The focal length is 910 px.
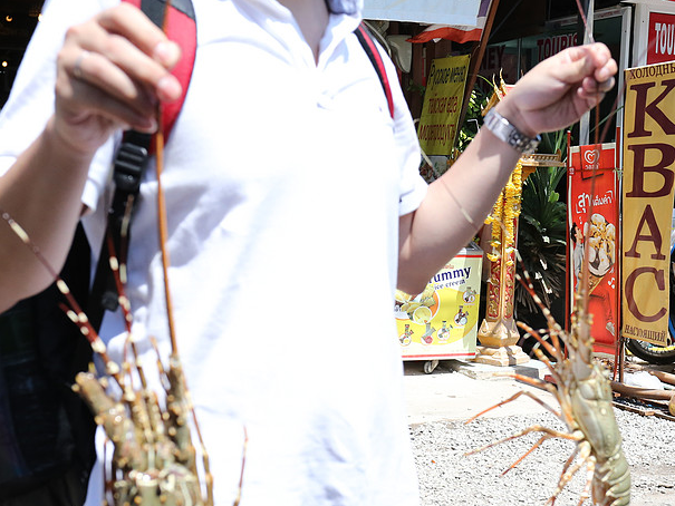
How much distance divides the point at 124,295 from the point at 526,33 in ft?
28.3

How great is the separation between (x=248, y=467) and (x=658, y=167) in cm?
555

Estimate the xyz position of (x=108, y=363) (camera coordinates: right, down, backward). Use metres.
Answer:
(-0.29, 0.14, -1.14)

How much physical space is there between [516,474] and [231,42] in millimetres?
4456

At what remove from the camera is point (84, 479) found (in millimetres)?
1328

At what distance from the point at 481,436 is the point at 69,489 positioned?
4797 millimetres

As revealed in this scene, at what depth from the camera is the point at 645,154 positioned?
6.30 metres

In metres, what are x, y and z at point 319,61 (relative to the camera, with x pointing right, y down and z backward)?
(-0.03, -0.29, -1.39)

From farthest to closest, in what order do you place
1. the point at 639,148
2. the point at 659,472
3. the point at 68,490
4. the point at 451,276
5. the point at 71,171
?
the point at 451,276
the point at 639,148
the point at 659,472
the point at 68,490
the point at 71,171

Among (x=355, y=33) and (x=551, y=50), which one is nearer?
(x=355, y=33)

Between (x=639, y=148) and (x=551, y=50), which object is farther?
(x=551, y=50)

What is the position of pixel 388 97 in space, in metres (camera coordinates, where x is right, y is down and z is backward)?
(0.09, -0.27, -1.57)

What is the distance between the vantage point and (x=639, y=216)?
6.40 m

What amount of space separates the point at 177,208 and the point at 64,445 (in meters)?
0.42

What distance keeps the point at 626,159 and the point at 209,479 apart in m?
5.87

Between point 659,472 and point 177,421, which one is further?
point 659,472

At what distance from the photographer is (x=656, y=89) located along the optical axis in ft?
20.4

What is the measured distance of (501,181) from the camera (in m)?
1.62

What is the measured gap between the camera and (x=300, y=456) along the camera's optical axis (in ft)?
4.04

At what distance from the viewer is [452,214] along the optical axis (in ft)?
5.32

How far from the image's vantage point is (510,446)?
5767mm

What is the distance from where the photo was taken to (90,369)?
4.25 feet

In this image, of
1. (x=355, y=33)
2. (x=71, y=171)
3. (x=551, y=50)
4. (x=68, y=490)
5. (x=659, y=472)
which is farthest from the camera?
(x=551, y=50)
